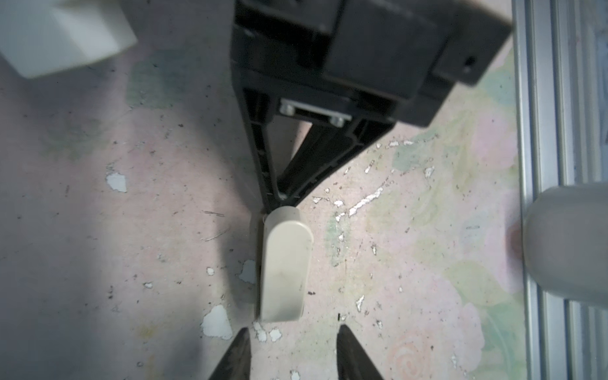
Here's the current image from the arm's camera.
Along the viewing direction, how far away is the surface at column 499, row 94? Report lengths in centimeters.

Approximately 20.4 cm.

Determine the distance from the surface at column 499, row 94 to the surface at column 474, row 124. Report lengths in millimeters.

Approximately 37 mm.

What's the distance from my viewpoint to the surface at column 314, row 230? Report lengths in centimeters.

Approximately 15.2 cm.

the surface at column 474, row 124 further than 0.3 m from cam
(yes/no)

No.

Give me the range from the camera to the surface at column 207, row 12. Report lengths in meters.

Approximately 0.149 m.

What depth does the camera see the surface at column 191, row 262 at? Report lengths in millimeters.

Approximately 131 mm.

